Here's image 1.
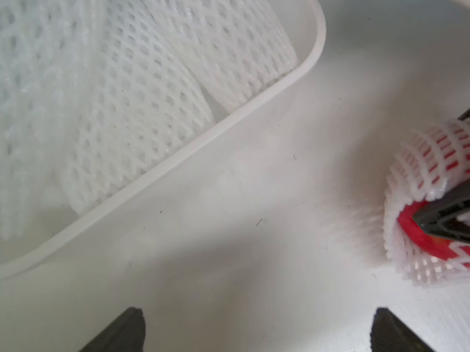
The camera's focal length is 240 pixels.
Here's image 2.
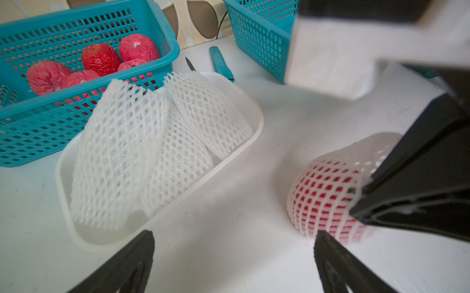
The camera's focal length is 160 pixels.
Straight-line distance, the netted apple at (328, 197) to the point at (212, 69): 33.5 centimeters.
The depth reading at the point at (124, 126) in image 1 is 13.6 centimeters.
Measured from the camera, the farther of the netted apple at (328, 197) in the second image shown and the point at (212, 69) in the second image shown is the point at (212, 69) in the second image shown.
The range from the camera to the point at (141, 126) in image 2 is 17.6 centimeters.
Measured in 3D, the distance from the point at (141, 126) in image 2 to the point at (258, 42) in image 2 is 27.5 centimeters.
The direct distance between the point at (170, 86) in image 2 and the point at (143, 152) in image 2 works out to 9.6 centimeters.
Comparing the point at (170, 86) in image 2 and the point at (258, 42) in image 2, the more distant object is the point at (258, 42) in image 2.
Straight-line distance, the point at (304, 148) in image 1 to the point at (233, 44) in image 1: 8.6 centimeters.
